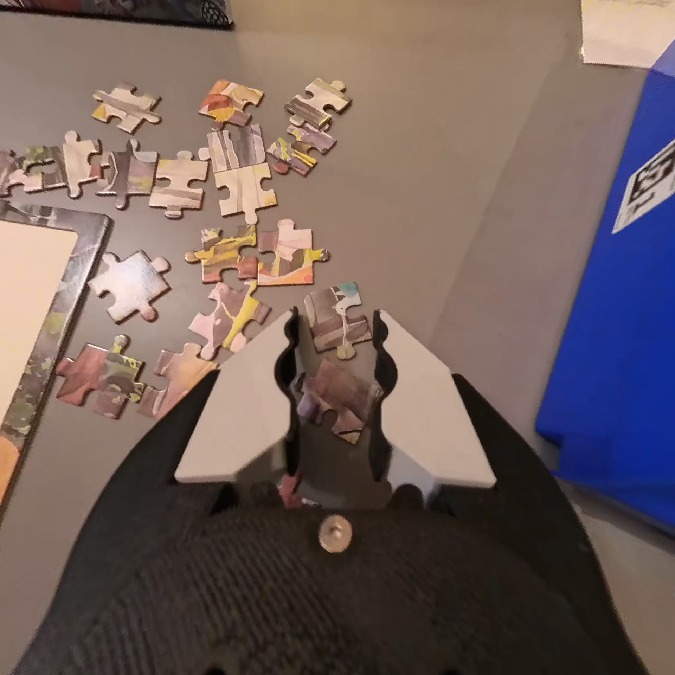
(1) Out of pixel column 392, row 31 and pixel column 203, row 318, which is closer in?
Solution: pixel column 203, row 318
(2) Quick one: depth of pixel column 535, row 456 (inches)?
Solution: 2.6 inches
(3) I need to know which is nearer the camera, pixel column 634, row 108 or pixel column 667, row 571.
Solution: pixel column 667, row 571
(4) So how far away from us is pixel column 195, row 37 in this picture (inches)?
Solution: 8.1 inches
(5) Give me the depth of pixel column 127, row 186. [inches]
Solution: 6.9 inches
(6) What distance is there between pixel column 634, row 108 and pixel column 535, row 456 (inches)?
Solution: 10.4 inches
